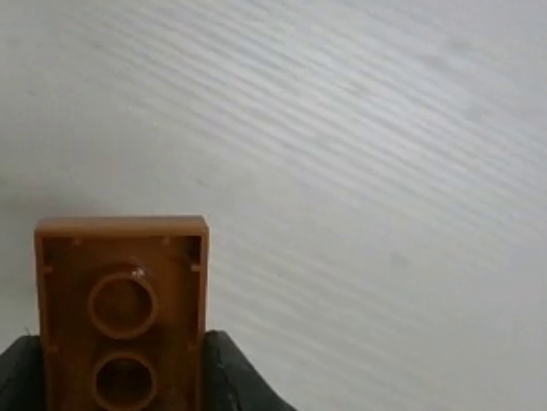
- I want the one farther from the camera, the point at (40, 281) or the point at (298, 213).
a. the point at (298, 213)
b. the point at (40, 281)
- a. the point at (298, 213)
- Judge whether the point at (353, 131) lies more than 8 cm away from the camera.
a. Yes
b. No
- a. Yes
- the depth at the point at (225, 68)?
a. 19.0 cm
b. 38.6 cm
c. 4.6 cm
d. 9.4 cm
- a. 19.0 cm
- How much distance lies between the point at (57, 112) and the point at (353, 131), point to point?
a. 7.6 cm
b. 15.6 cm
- a. 7.6 cm
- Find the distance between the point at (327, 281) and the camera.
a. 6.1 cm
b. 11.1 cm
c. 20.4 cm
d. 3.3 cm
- c. 20.4 cm
